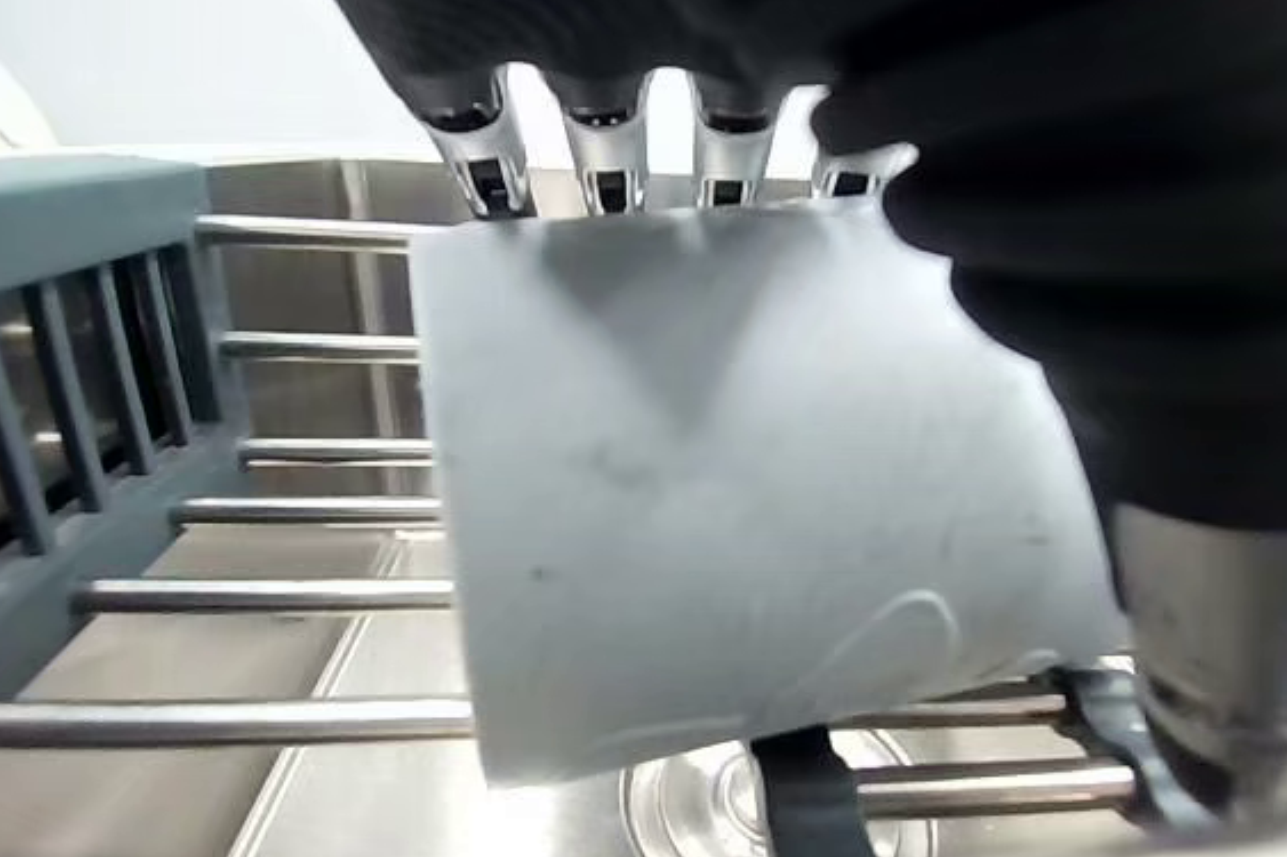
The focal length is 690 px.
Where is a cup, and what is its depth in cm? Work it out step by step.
Position in the image: (734, 513)
Opposite edges: (707, 211), (809, 722)
Apparent span = √((809 - 707)² + (722 - 211)²) = 521 px
True span ≈ 8.1 cm
Depth = focal length × true span / apparent span = 690 × 8.1 / 521 = 10.7 cm
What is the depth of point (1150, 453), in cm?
6.4
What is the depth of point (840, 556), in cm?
10.4
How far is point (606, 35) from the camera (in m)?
0.077
